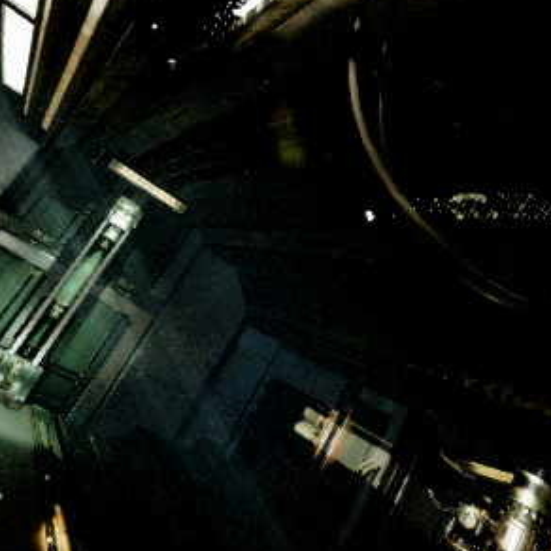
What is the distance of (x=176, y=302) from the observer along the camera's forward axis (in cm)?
1330

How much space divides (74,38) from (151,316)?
27.8ft

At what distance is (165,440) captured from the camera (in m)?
13.2

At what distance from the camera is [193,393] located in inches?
537

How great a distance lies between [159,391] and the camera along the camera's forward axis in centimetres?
1336

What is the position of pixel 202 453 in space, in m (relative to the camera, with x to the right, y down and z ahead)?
(-1.23, 3.23, 12.49)

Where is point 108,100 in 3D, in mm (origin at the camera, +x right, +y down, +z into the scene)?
(-1927, -2122, 7355)

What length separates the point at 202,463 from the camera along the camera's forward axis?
12.3m

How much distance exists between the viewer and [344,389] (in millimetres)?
11173

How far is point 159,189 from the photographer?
1232 centimetres

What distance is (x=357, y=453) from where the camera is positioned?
1001 cm

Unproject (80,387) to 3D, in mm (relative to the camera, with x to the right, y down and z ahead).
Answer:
(-3568, 1985, 12817)

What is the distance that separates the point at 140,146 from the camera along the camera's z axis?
12.0 meters
